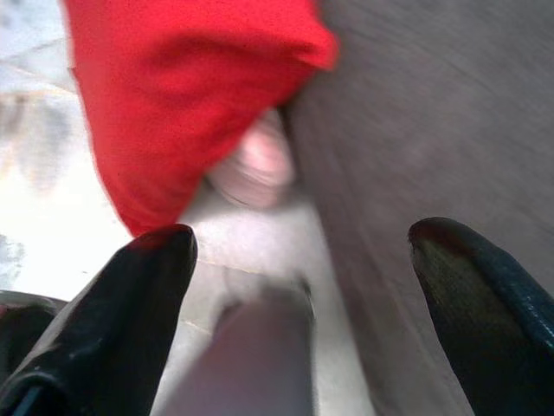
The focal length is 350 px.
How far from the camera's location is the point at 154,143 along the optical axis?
0.301 m

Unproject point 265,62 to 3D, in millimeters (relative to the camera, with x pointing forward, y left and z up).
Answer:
(215, 6, 86)

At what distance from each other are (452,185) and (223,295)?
20.32 inches

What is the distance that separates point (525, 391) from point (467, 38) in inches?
7.71

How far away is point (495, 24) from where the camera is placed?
193mm

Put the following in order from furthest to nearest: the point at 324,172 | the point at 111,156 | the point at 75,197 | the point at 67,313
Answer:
1. the point at 75,197
2. the point at 111,156
3. the point at 324,172
4. the point at 67,313

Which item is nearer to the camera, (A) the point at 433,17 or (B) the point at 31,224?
(A) the point at 433,17

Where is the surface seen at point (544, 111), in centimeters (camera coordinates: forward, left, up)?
(18.7, -14.5, 4.9)

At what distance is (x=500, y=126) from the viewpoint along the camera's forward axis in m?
0.192

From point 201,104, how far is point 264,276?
0.437 metres

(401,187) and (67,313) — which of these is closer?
(67,313)

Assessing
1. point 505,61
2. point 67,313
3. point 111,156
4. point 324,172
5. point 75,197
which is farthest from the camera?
point 75,197

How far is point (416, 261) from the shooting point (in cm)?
9.8

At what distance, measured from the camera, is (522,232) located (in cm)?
19.1

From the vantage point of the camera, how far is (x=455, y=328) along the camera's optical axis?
0.260 feet

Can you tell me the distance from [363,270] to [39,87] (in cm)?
75.8

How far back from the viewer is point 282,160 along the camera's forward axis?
34.8 centimetres

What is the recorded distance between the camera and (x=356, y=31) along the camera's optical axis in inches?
8.35

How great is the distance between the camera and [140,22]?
22.4 cm

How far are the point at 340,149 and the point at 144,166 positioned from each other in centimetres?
20.2

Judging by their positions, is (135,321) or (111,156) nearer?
(135,321)

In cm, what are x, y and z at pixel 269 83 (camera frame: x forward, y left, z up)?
(23.6, 0.4, 8.1)

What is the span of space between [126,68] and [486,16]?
0.771ft
